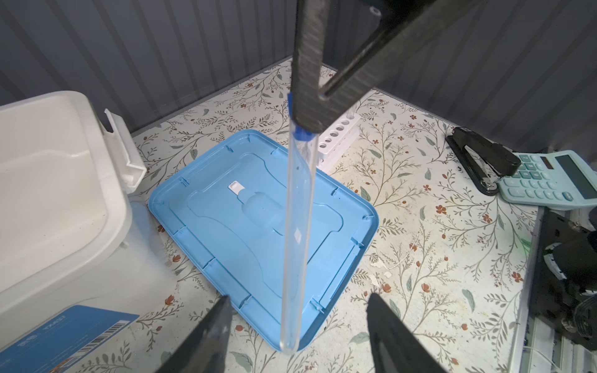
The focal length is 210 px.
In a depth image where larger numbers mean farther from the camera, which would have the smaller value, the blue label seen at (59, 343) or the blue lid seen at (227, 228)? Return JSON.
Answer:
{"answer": "the blue label"}
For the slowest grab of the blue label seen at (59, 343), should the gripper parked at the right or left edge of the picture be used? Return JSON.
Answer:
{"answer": "right"}
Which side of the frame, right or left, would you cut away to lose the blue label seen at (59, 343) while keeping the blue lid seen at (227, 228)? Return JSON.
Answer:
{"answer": "left"}
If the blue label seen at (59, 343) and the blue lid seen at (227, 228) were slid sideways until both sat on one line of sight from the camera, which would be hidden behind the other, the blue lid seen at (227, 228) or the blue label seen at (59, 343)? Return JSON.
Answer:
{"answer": "the blue lid"}
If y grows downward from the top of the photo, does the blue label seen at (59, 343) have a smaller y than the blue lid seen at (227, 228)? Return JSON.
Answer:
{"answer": "no"}
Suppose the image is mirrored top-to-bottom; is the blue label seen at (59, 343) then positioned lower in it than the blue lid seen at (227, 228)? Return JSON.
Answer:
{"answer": "no"}
